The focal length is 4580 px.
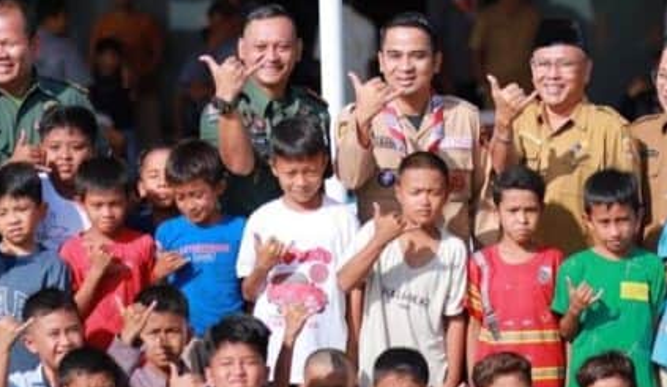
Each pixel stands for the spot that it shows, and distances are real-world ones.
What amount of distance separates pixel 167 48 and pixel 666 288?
1218 cm

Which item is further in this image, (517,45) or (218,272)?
(517,45)

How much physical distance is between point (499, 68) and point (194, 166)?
1058cm

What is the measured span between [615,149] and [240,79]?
1.30 metres

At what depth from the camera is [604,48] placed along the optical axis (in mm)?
26972

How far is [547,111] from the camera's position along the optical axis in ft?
51.9

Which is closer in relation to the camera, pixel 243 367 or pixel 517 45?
pixel 243 367

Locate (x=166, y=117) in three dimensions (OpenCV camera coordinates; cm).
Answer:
(-97, -44, 2670)

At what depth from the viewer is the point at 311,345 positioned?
15360 mm

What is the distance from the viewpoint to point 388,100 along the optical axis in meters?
15.1

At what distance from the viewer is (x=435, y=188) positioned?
14942 millimetres

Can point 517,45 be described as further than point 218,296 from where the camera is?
Yes

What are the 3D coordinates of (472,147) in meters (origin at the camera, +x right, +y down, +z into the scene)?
(0.48, -0.16, 15.71)

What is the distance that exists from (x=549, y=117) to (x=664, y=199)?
500mm

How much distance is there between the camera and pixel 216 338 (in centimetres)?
1446

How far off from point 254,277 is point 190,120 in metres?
10.9

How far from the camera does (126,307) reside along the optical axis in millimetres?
15000

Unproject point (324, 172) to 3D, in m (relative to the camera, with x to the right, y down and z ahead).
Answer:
(-0.03, -0.07, 15.41)

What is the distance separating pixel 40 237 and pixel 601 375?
2.25 meters

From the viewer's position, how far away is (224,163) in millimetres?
15710

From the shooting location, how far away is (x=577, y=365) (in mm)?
14917
